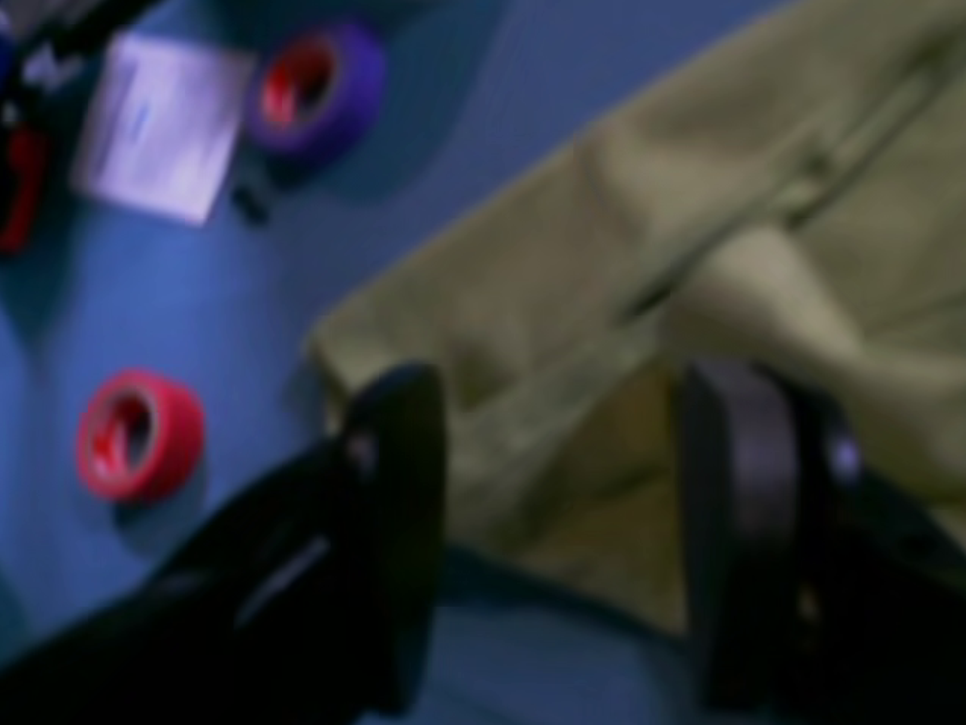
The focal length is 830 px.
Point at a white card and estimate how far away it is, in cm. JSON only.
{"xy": [166, 111], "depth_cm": 32.9}
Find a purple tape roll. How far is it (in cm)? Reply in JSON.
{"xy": [320, 81], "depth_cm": 29.5}
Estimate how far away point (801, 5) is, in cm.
22.2
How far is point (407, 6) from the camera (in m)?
0.289
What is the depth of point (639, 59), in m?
0.245
